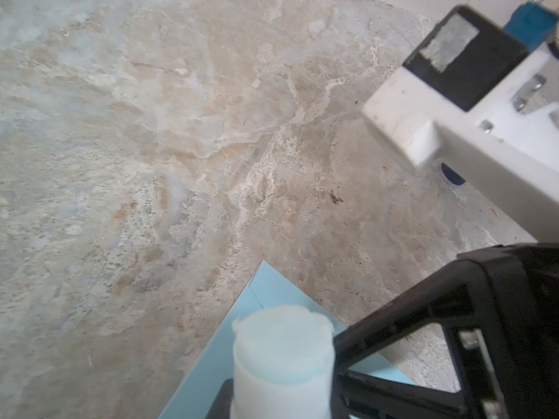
Distance of the spot at pixel x=507, y=409 from the lens (meters)?

The spot at pixel x=507, y=409 appears at a camera distance of 0.081 metres.

Between the spot at pixel x=505, y=194 and the spot at pixel x=280, y=222, what's closest to the camera?

Between the spot at pixel x=505, y=194 and the spot at pixel x=280, y=222, the lens is nearest to the spot at pixel x=505, y=194.

Please verify whether the lens is less than 0.58 metres from the spot at pixel x=448, y=213.

yes

How far away from the viewer does the spot at pixel x=66, y=225 sit (meters)?

The distance from the camera to the spot at pixel x=66, y=225 comes out to 0.124 metres.

Tell me how far it is between the spot at pixel x=401, y=108 and the spot at pixel x=66, y=225. Use meters.

Measured in 3D, the distance from the spot at pixel x=401, y=108 to the spot at pixel x=66, y=225 is 0.146 metres.

How long would a straight line from the spot at pixel x=187, y=407 to the spot at pixel x=505, y=194 be (meters)?

The direct distance between the spot at pixel x=187, y=407 and the spot at pixel x=505, y=194 works out to 0.140 metres.

Tell me how far into the scene the spot at pixel x=187, y=407 sits, measured from the camera. Use meters.

In camera coordinates, the spot at pixel x=187, y=407 has a depth of 0.108 metres.

